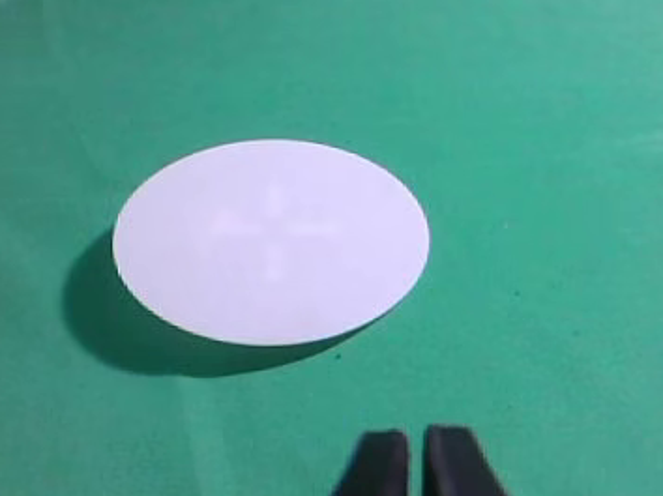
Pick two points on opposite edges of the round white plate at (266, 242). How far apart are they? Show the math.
True size: about 11.8 cm
Opposite edges: (113, 243), (427, 243)
Apparent size = 427 - 113 = 314 px
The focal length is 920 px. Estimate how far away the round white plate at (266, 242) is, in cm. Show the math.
Depth = focal length * true size / apparent size = 920 * 11.8 / 314 = 34.6 cm
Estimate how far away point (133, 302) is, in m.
0.339
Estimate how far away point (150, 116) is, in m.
0.441
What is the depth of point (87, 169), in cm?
41.0
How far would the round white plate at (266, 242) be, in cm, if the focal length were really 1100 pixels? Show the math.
Depth = focal length * true size / apparent size = 1100 * 11.8 / 314 = 41.3 cm
